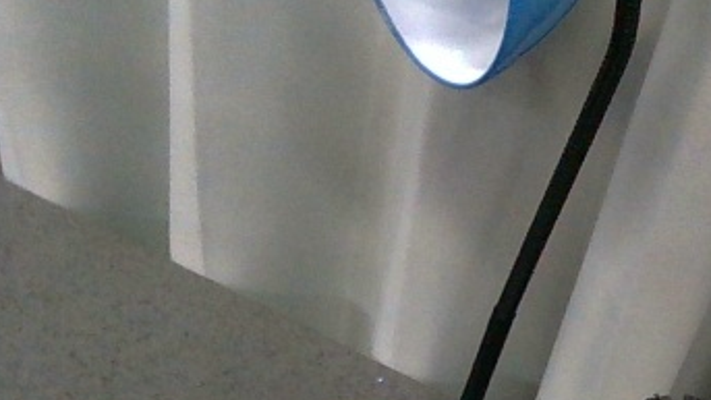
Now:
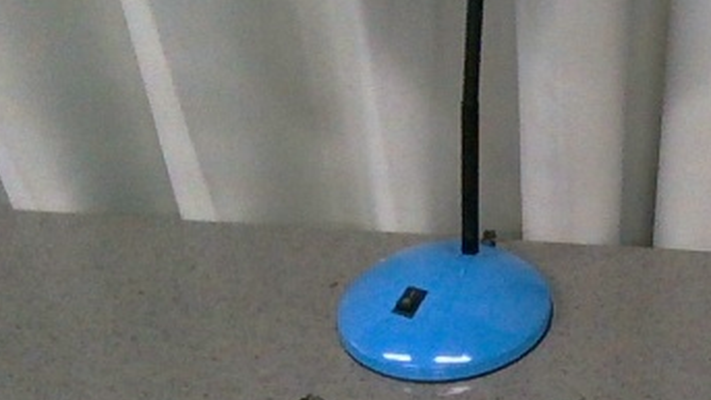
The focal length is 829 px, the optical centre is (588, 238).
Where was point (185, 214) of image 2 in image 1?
[174, 255]
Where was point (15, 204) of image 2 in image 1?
[4, 169]
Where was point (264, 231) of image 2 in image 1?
[245, 311]
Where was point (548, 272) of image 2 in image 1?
out of view
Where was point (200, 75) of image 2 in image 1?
[228, 128]
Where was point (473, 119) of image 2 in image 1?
[501, 332]
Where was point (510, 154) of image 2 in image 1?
[545, 337]
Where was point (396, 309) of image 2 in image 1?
out of view
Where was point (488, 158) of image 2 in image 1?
[518, 331]
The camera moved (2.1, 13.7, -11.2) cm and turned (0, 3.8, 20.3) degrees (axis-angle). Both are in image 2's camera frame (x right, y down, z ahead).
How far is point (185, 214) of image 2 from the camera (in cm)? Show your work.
Same point in image 1: (174, 255)
Lens distortion: small
With the camera's turn undone = (174, 255) rotated by (0, -3.8, -20.3) degrees = (137, 413)
Shift in y = 413 - 214 = 199 px
Pixels from centre = 413 - 238 = 175 px
Depth = (focal length * move down - pixels from centre * move ahead) / shift = (829 * 13.7 - 175 * (-11.2)) / 199 = (11357.3 - (-1960)) / 199 = 13317.3 / 199 = 66.9 cm
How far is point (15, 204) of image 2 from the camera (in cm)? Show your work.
Same point in image 1: (4, 169)
Lens distortion: too large to triangulate
Estimated depth: about 67.0 cm
